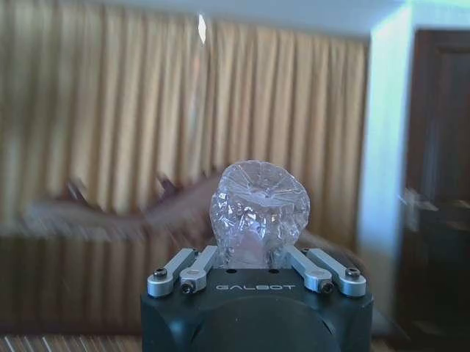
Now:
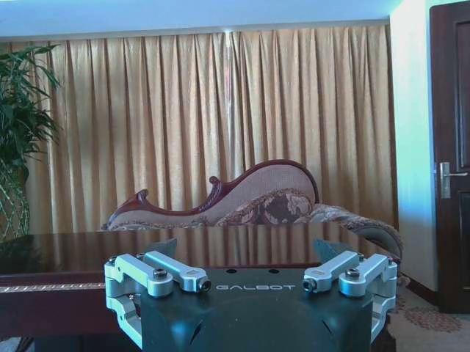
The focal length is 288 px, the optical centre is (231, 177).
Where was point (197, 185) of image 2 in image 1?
[147, 185]
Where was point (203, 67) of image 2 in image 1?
[171, 54]
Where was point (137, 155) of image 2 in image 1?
[80, 142]
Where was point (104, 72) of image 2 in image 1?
[53, 40]
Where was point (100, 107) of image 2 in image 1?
[41, 79]
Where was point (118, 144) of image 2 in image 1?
[59, 125]
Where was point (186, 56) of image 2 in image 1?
[154, 39]
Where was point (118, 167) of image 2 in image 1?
[55, 153]
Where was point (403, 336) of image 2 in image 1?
out of view
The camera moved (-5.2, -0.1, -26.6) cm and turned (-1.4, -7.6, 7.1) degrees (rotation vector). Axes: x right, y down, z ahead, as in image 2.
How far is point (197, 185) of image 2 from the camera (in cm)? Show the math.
In image 1: (147, 185)
Lens distortion: small
Corrected for the turn = (147, 185) rotated by (1.4, 7.6, -7.1) degrees = (188, 186)
Parallax in x = 188 - 197 = -9 px, too small to triangulate
Depth ≈ 279.1 cm
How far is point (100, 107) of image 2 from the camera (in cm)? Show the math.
In image 1: (41, 79)
Lens distortion: small
Corrected for the turn = (41, 79) rotated by (1.4, 7.6, -7.1) degrees = (80, 99)
Parallax in x = 80 - 100 = -20 px
Pixels from centre = 80 - 231 = -151 px
Depth = (focal length × move right - pixels from centre × move ahead) / parallax = (288 × (-5.2) - (-151) × (-26.6)) / (-20) = (-1497.6 - 4016.6) / (-20) = -5514.2 / (-20) = 275.7 cm
